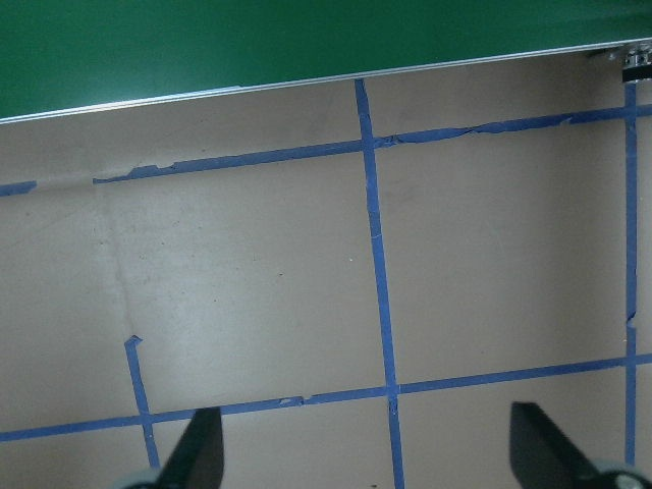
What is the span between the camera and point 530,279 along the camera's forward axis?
451 millimetres

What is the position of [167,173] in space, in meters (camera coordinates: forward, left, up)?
(0.428, 0.148, 0.064)

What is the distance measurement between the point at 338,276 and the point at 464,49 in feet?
0.73

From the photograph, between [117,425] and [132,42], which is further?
[117,425]

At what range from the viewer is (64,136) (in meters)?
0.42

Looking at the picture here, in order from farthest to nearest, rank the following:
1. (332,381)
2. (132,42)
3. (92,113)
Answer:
(332,381)
(92,113)
(132,42)

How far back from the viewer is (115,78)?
1.131 feet

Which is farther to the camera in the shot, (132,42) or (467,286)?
(467,286)

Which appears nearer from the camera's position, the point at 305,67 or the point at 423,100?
the point at 305,67

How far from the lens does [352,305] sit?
1.487 feet

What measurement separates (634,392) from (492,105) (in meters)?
0.32

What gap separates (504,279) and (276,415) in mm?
261

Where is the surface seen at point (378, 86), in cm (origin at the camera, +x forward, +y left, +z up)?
(41.7, -4.3, 14.0)

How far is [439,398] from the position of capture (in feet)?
1.55

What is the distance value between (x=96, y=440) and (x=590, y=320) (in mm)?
507

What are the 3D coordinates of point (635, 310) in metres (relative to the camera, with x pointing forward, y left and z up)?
(0.458, -0.298, -0.065)

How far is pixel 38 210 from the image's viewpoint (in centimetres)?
43.2

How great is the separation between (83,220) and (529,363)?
44.9 cm

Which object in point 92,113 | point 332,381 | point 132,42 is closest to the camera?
point 132,42

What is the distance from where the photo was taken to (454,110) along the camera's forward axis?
16.61 inches

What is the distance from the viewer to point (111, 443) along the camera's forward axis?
0.48 meters

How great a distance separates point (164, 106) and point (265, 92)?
90 millimetres

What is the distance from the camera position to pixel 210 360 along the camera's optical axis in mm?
461
